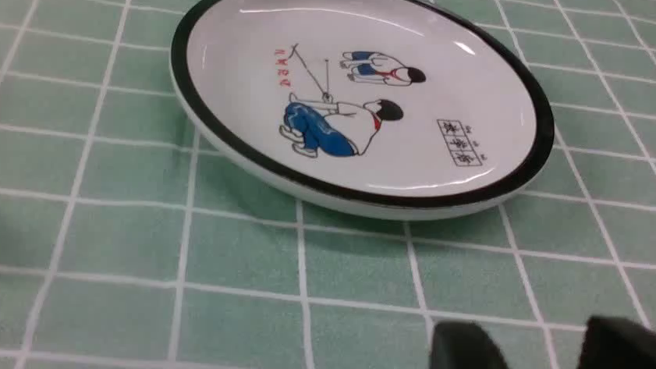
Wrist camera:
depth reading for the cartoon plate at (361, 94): 38 centimeters
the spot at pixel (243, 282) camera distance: 28 centimeters
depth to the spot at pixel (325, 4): 42 centimeters
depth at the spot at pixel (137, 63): 36 centimeters
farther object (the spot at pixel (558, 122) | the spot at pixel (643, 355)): the spot at pixel (558, 122)
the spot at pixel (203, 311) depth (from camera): 26 centimeters
